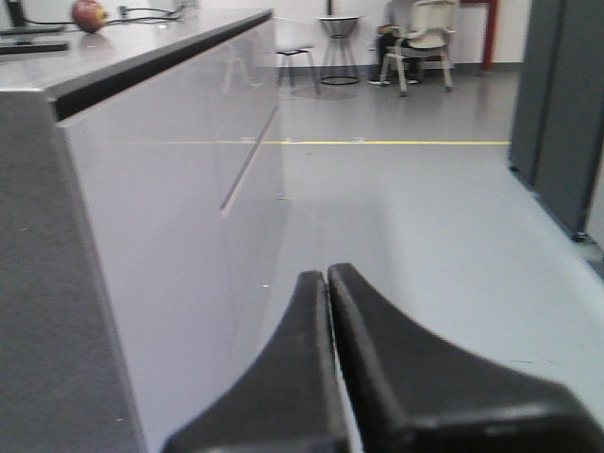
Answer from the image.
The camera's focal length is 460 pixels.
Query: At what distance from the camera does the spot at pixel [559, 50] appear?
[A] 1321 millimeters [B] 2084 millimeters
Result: B
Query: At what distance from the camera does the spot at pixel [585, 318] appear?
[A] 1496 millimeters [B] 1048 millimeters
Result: A
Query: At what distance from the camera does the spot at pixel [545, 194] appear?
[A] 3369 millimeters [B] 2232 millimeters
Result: B
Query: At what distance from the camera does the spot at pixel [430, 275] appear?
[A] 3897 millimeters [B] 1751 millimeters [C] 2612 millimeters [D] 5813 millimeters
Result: B
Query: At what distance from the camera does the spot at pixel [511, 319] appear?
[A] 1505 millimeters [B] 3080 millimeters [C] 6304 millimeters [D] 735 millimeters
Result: A
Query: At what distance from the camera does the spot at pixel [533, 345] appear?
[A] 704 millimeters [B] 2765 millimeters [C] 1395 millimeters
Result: C
